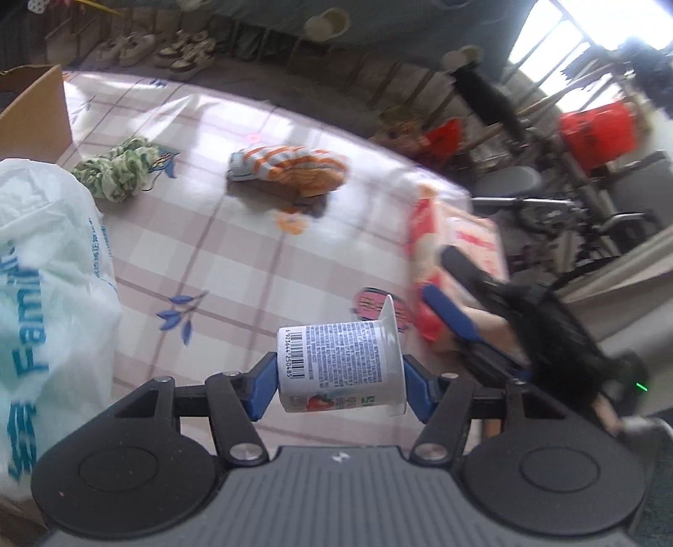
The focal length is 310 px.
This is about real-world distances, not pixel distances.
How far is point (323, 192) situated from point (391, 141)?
0.92 m

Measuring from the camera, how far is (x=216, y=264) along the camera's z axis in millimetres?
266

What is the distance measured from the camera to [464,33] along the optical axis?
34.73 inches

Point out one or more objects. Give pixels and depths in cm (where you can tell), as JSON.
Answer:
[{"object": "cardboard box", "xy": [38, 110]}, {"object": "green patterned cloth", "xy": [118, 173], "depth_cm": 21.7}, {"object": "white yogurt cup", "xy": [345, 366], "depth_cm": 12.6}, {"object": "white plastic bag", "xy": [42, 274]}, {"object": "checked tablecloth", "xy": [210, 253], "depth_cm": 26.8}, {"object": "wipes pack", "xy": [425, 236], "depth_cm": 34.9}]

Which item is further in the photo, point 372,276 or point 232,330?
point 372,276

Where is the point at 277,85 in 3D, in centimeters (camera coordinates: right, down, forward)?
(-26.5, -84.3, 110.0)

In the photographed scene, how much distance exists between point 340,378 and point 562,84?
1702mm

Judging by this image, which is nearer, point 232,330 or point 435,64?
point 232,330

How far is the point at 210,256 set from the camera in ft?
0.87

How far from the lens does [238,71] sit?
1.04 m

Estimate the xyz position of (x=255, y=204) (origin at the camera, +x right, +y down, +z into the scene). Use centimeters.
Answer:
(-8.8, -8.4, 30.8)

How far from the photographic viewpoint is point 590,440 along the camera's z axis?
5.1 cm

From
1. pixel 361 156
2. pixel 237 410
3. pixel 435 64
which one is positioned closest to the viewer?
pixel 237 410

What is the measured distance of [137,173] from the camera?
22.9 cm

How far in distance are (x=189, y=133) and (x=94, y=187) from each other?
0.454 feet

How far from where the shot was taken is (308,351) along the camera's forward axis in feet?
0.42

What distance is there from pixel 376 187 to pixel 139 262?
0.29m

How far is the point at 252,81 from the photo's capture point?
3.448 ft
